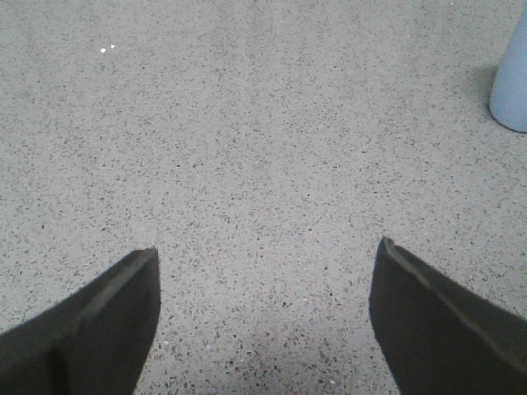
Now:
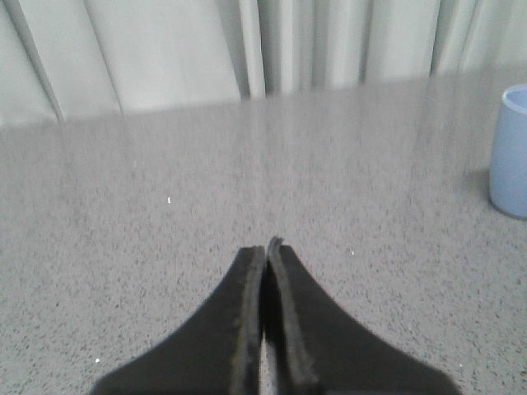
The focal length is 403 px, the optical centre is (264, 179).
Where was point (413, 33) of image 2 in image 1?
out of view
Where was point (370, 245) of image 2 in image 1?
[358, 162]
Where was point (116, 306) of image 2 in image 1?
[103, 229]
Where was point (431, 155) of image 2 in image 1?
[435, 43]
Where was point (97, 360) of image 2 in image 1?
hidden
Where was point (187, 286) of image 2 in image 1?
[172, 208]
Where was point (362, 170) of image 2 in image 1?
[358, 64]
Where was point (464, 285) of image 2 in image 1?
[445, 208]
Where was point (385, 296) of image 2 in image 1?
[368, 220]
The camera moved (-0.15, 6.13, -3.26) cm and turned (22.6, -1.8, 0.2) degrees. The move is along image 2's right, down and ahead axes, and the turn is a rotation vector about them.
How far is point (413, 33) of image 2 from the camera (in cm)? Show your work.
Match in image 1: out of view, so can't triangulate
Estimated depth: about 69.1 cm
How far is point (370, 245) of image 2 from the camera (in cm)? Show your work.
Match in image 1: (358, 162)
Lens distortion: small
Corrected for the turn = (358, 162) rotated by (-22.6, 1.8, -0.2) degrees = (378, 327)
Shift in y = 327 - 245 = 82 px
Pixels from centre = 327 - 179 = 148 px
Depth = (focal length * move down - pixels from centre * move ahead) / shift = (403 * 6.13 - 148 * (-3.26)) / 82 = (2470.39 - (-482.48)) / 82 = 2952.87 / 82 = 36.0 cm
